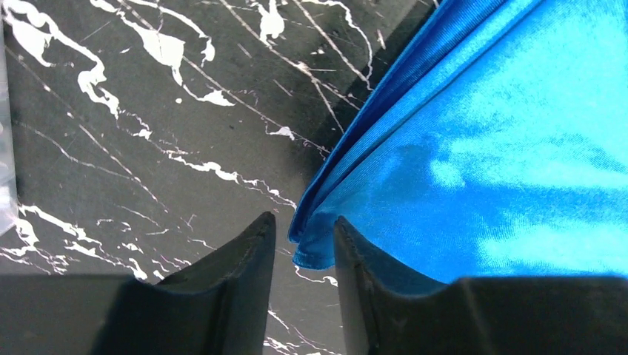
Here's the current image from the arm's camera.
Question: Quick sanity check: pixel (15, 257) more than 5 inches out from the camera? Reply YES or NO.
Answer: YES

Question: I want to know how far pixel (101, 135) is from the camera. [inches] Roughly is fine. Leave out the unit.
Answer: 6

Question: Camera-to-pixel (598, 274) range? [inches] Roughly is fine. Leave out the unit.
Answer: 7

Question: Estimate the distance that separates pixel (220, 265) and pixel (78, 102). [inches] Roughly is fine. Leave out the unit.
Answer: 5

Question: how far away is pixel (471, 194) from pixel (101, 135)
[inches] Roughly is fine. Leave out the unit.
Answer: 7

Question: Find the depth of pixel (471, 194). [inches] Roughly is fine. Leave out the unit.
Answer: 6

